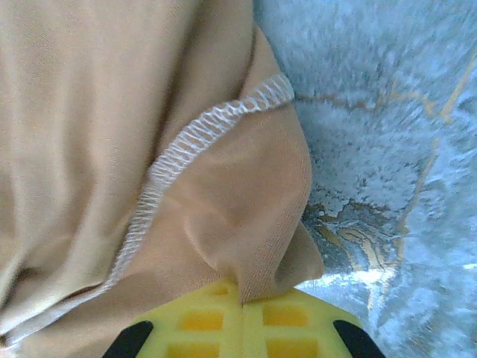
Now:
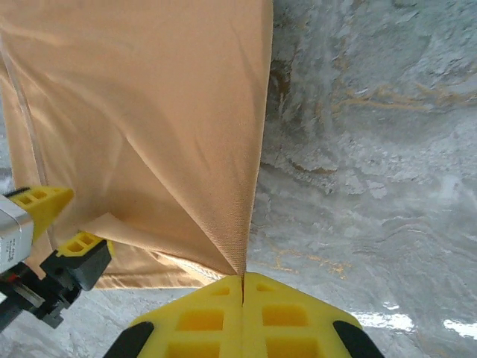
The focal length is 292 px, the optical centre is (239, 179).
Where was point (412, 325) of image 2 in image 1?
out of view
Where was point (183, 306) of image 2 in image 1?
on the gripper
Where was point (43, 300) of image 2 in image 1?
moved
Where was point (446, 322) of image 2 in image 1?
out of view
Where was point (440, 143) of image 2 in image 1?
out of view
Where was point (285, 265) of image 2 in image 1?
out of view
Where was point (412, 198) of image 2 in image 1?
out of view
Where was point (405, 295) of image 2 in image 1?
out of view
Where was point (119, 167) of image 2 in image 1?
out of view
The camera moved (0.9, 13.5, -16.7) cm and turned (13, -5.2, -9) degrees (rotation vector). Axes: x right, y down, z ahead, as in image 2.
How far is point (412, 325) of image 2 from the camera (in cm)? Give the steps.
In image 1: out of view, so can't triangulate
Depth ~ 21.4 cm
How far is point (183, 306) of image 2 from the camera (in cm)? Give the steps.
In image 1: it moves with the camera, so can't triangulate
Depth ~ 6.8 cm
